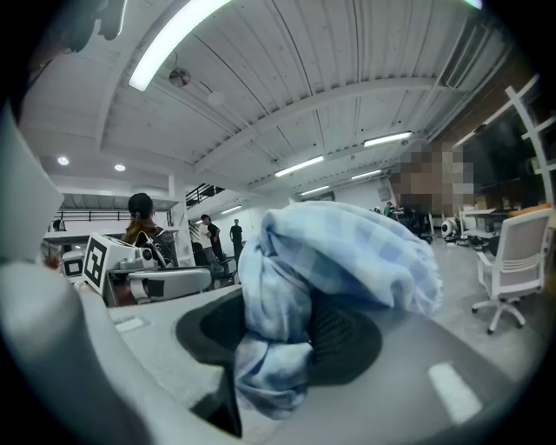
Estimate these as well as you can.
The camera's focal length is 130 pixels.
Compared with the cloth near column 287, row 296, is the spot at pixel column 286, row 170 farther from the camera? Yep.
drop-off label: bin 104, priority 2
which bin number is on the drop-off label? bin 104
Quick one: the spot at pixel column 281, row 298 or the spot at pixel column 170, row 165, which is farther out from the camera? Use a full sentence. From the camera's viewpoint, the farther of the spot at pixel column 170, row 165 and the spot at pixel column 281, row 298 is the spot at pixel column 170, row 165.
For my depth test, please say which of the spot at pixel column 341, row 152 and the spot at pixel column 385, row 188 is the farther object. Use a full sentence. Measured from the camera, the farther of the spot at pixel column 341, row 152 and the spot at pixel column 385, row 188 is the spot at pixel column 385, row 188.
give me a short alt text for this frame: Fisheye wrist view of a blue and white cloth in front of the camera, with people and chairs in a bright workspace behind.
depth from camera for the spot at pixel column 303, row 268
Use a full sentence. Seen from the camera, the spot at pixel column 303, row 268 lies at a depth of 0.3 feet.
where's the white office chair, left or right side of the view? right side
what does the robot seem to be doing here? It seems to be holding or handling a light blue checked cloth.
